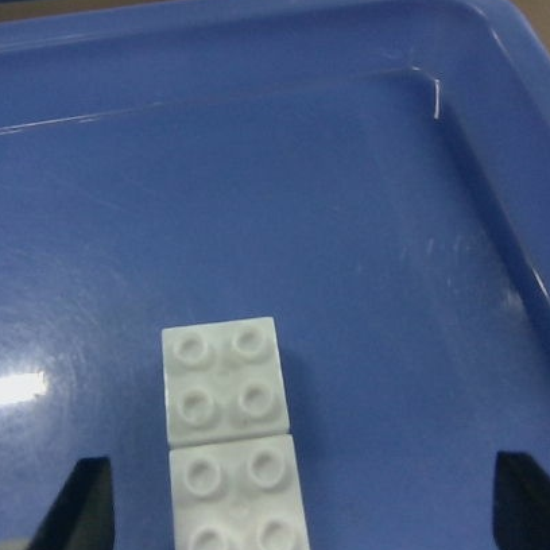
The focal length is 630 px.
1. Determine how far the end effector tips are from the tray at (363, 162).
About 116 mm.
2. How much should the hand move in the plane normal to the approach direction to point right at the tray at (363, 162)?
Right 28 mm / up 79 mm.
